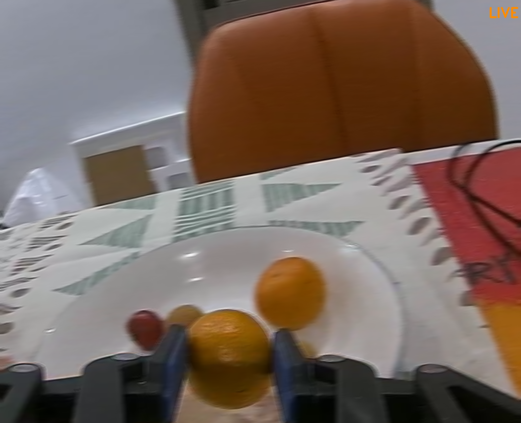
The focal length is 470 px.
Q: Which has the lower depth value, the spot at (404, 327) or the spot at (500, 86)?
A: The spot at (404, 327)
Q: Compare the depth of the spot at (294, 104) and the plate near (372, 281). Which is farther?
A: The spot at (294, 104)
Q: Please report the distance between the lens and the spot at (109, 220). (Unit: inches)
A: 19 inches
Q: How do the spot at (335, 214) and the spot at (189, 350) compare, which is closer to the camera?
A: The spot at (189, 350)
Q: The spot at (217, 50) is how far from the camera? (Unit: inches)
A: 27 inches
